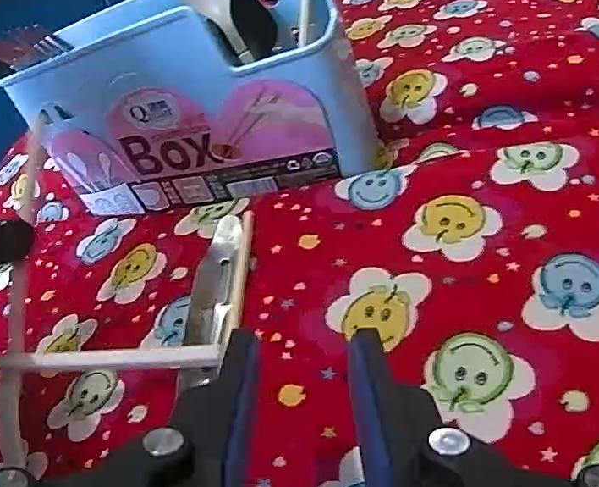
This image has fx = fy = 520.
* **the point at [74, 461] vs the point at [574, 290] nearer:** The point at [574, 290].
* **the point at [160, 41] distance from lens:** 21cm.
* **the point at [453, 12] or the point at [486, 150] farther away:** The point at [453, 12].
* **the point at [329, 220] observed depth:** 23cm.
